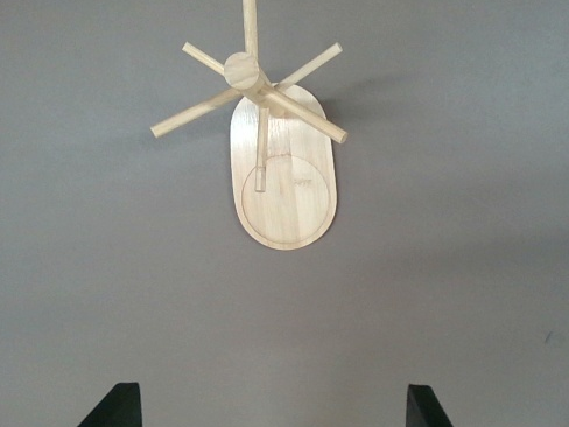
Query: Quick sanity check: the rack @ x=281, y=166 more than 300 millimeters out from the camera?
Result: Yes
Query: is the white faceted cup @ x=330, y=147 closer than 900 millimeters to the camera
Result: There isn't a white faceted cup in this view.
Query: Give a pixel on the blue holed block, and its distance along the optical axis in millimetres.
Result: I'd need a view that shows the blue holed block, and this one doesn't.
